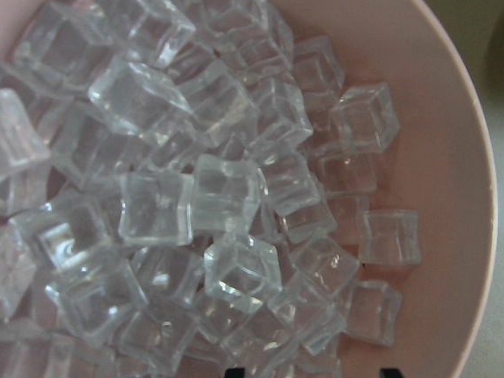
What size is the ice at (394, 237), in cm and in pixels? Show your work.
Real span: about 2.6 cm
Edge pixels: (360, 238), (417, 237)
Span in the image = sqrt((417 - 360)^2 + (238 - 237)^2) = 57 px
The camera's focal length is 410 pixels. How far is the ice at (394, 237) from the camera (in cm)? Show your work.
Distance = focal length * real span / span in the image = 410 * 2.6 / 57 = 18.7 cm
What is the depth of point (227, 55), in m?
0.160
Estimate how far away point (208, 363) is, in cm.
16.4
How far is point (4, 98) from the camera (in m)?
0.114
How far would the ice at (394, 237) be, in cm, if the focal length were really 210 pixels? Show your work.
Distance = focal length * real span / span in the image = 210 * 2.6 / 57 = 9.6 cm
